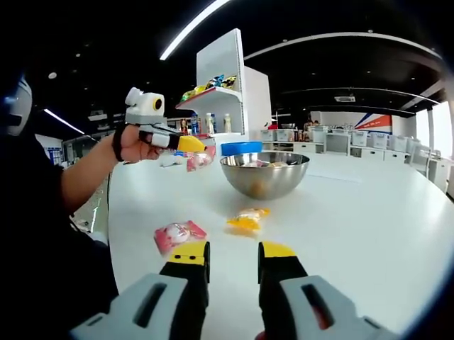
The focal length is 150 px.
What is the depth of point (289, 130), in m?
2.479
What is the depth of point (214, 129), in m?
1.390
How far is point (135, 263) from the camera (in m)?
0.139
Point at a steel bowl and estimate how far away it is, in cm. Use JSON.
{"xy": [265, 182], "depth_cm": 25.4}
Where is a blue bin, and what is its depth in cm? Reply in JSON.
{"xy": [229, 149], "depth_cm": 105.0}
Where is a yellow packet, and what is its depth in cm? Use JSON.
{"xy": [248, 217], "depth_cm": 22.7}
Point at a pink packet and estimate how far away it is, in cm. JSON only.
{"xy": [172, 235], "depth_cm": 18.6}
